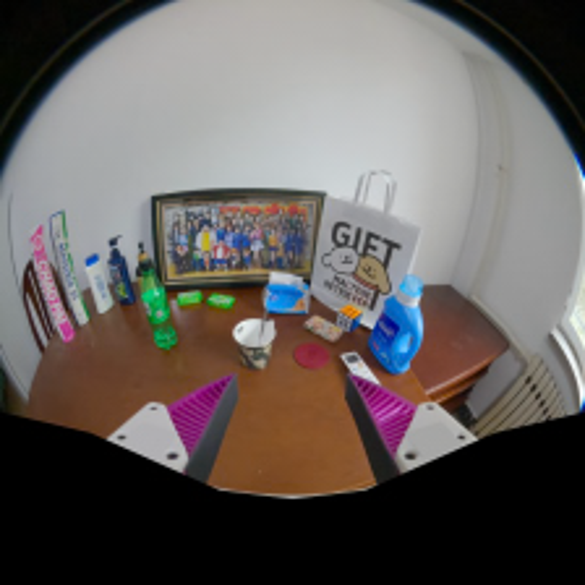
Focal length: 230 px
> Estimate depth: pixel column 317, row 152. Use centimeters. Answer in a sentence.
Pixel column 317, row 152 lies at roughly 72.2 cm from the camera.
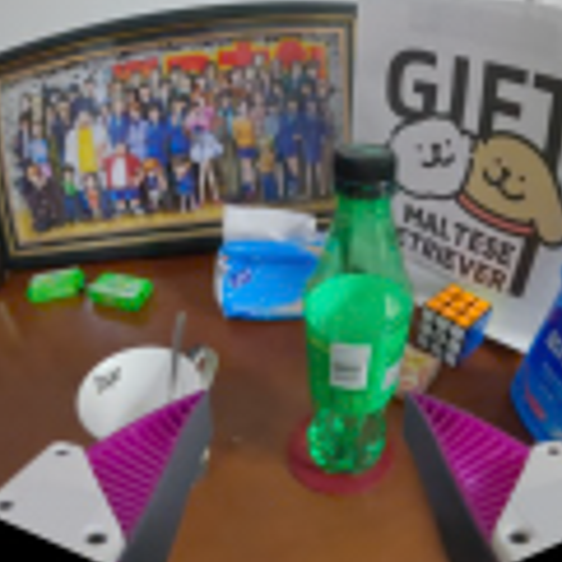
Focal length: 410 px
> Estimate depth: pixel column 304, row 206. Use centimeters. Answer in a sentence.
Pixel column 304, row 206 lies at roughly 60.4 cm from the camera.
